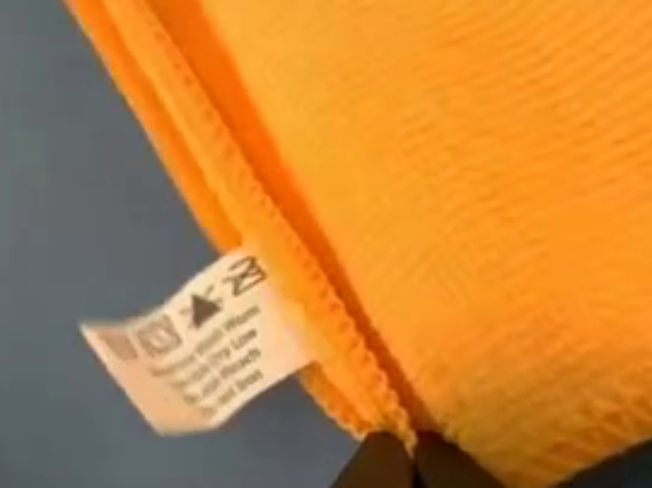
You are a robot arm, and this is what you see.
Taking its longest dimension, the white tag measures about 28 mm.
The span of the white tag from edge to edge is 20 mm.
